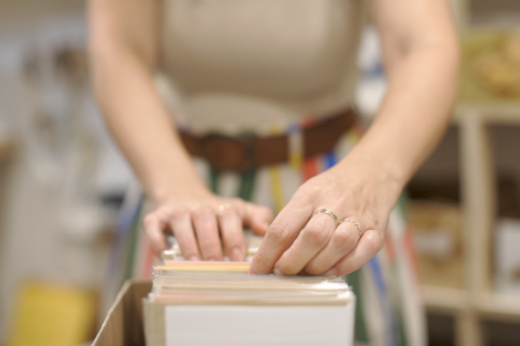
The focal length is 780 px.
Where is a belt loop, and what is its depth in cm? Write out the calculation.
Location: (296, 147)
Edge pixels: (295, 123), (296, 169)
Size in pixels = √((296 - 295)² + (169 - 123)²) = 46 px
Physical size ≈ 6.2 cm
Depth = focal length × physical size / size in pixels = 780 × 6.2 / 46 = 105.1 cm
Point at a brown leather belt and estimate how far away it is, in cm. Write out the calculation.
Location: (267, 146)
Edge pixels: (190, 153), (354, 122)
Size in pixels = √((354 - 190)² + (153 - 122)²) = 167 px
Physical size ≈ 22.8 cm
Depth = focal length × physical size / size in pixels = 780 × 22.8 / 167 = 106.5 cm
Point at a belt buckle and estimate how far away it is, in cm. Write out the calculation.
Location: (230, 150)
Edge pixels: (201, 147), (255, 155)
Size in pixels = √((255 - 201)² + (155 - 147)²) = 55 px
Physical size ≈ 7.5 cm
Depth = focal length × physical size / size in pixels = 780 × 7.5 / 55 = 106.4 cm
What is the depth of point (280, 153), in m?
1.053
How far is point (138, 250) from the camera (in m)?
1.049
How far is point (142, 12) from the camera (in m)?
1.021
